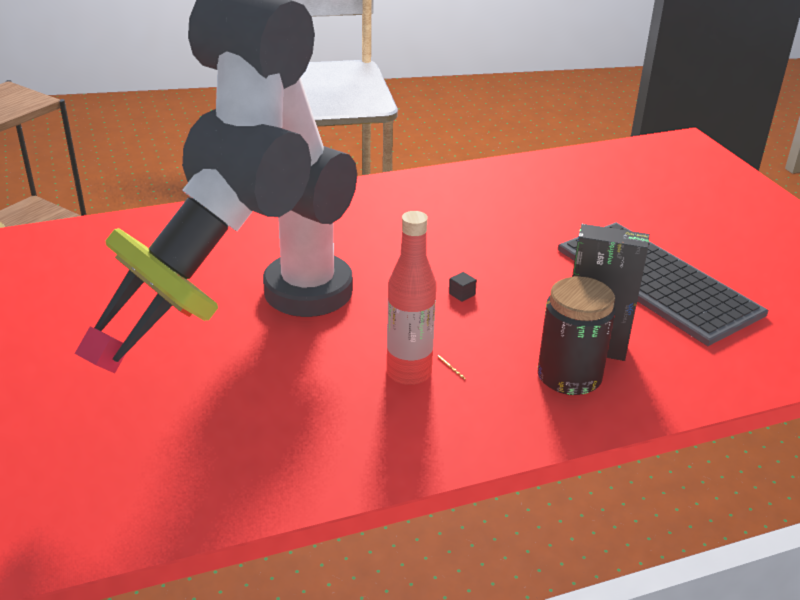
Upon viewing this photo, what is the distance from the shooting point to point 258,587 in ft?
6.027

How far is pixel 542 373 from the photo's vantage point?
1.211 meters

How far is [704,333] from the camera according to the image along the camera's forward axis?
1298 mm

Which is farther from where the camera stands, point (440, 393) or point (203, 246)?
point (440, 393)

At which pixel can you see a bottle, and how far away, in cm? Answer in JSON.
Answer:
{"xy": [411, 306], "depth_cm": 114.5}

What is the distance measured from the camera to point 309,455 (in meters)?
1.104

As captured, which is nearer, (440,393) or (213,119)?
(213,119)

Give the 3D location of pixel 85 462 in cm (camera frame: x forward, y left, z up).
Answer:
(108.7, 36.3, -18.8)

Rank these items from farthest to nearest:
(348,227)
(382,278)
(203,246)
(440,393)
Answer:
1. (348,227)
2. (382,278)
3. (440,393)
4. (203,246)

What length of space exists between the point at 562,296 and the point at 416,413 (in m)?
0.231

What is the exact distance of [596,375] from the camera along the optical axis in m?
1.190

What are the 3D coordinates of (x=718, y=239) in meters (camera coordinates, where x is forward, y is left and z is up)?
(1.536, -0.520, 0.099)

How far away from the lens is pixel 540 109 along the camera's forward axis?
3.789m

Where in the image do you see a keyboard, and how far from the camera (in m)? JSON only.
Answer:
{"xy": [688, 295], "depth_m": 1.369}

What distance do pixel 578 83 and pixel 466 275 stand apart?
2.874 metres

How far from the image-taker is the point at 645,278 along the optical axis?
140.4 cm

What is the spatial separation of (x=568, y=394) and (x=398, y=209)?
1.723ft

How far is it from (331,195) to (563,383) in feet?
1.277

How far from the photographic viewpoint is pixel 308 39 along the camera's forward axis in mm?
1095
